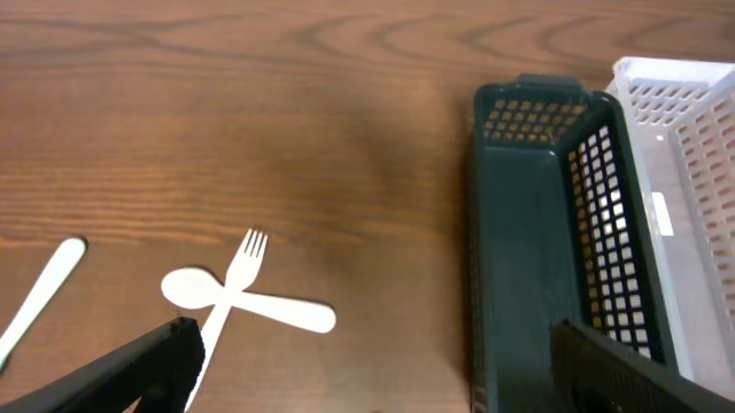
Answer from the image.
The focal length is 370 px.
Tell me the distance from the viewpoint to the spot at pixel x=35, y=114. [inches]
It's roughly 16in from the lens.
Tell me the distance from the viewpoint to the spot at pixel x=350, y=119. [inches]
It's roughly 16in from the lens.
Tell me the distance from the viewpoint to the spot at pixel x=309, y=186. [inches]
It's roughly 15in from the lens.
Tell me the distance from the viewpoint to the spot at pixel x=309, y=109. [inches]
It's roughly 16in from the lens.
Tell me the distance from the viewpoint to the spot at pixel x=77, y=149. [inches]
It's roughly 15in from the lens.
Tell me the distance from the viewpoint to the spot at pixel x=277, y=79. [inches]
It's roughly 17in from the lens.
